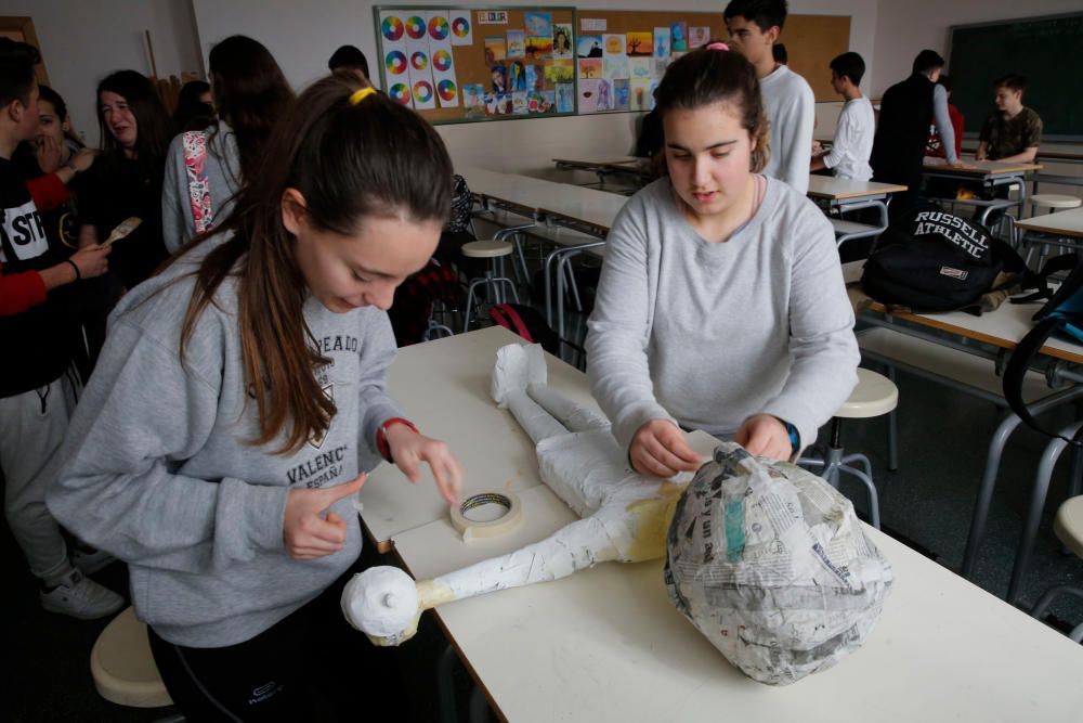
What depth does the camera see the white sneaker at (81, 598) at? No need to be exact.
231cm.
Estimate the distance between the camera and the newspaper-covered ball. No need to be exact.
Looks like 94cm.
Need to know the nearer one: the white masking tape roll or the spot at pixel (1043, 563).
The white masking tape roll, I think.
